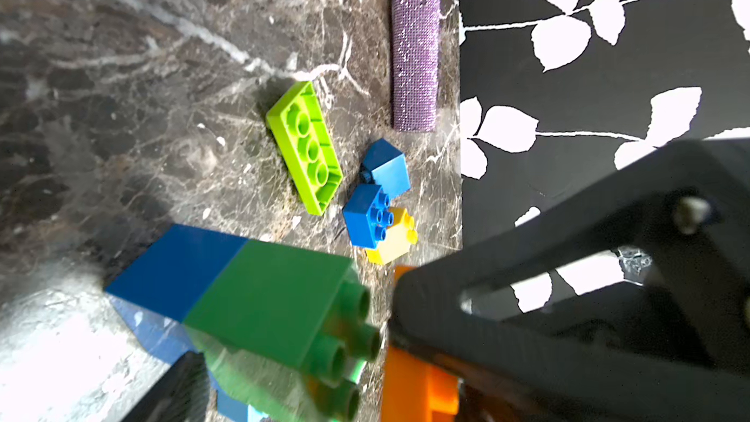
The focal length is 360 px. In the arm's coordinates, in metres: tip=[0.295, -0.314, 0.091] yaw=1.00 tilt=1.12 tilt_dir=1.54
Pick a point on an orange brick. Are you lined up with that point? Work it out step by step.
Orange brick: pixel (417, 409)
Going straight down, the gripper lands at: (331, 363)
Error right in the picture ~ -0.014 m, after correcting for the viewing angle (in raw pixels, the point is right of the landing spot)
Error up in the picture ~ 0.004 m
Picture right, in the arm's axes = (cos(yaw), sin(yaw)) = (cos(1.00), sin(1.00)) = (0.540, 0.841)
Picture up, in the arm's axes = (-sin(yaw), cos(yaw)) = (-0.841, 0.540)
Move = error right * picture right + error up * picture up = -0.014 * (0.540, 0.841) + 0.004 * (-0.841, 0.540) = (-0.011, -0.010) m
New position = tip + move = (0.295, -0.314) + (-0.011, -0.010) = (0.284, -0.324) m
Distance to move = sqrt((-0.011)**2 + (-0.010)**2) = 0.015 m
Lined up (within 0.02 m)? 0.015 < 0.02, so yes
